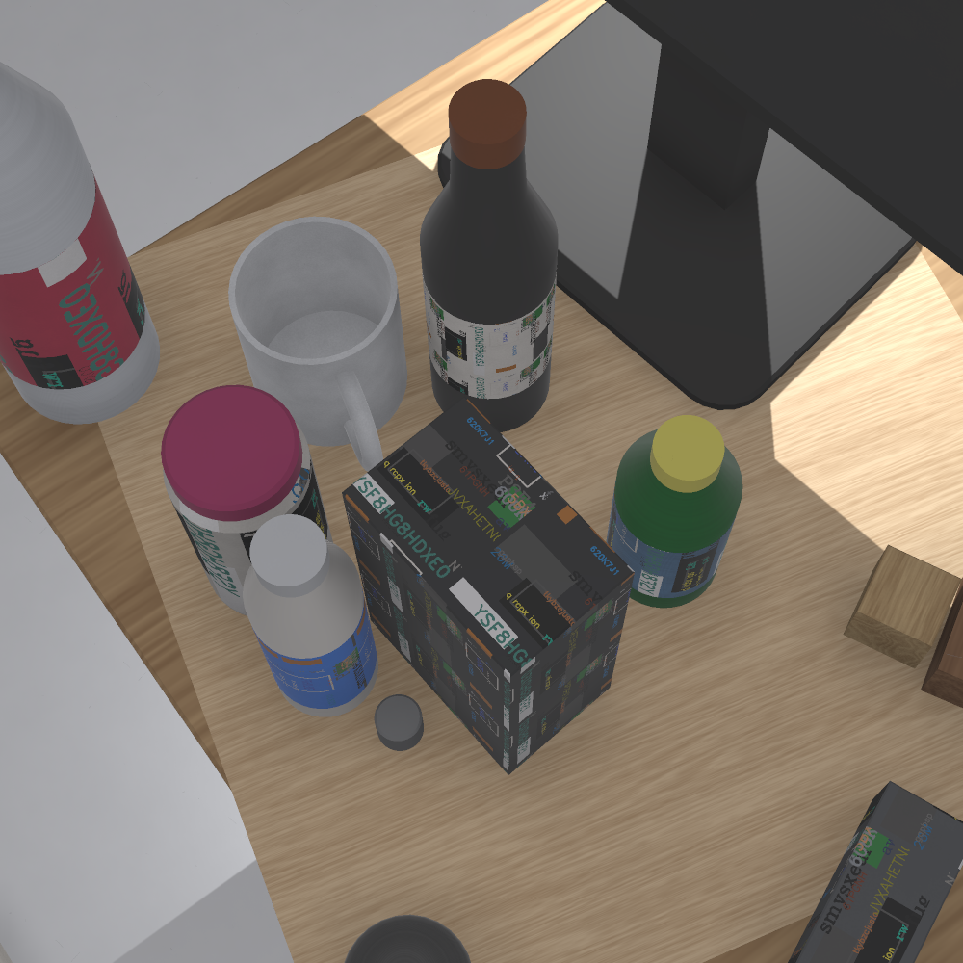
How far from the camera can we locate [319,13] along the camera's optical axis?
1.945 metres

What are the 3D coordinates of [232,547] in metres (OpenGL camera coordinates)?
(-0.105, -0.028, -0.717)

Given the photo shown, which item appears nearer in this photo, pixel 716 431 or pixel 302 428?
pixel 716 431

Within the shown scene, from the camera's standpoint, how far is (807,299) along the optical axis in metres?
0.865

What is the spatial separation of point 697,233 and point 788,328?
7.1cm

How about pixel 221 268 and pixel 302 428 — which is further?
pixel 221 268

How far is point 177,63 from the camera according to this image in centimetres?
192.0

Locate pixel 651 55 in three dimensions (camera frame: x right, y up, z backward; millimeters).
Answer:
(93, 233, -925)

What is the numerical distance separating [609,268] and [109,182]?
111.5 cm

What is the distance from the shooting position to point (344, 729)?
0.791 metres

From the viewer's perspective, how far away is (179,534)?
82.9cm

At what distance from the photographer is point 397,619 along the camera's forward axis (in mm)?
749

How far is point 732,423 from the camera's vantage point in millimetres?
849

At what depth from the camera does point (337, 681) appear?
0.746 metres

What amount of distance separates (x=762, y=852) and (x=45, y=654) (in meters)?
1.042

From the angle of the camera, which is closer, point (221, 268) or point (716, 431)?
point (716, 431)

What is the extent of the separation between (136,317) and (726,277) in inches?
11.74
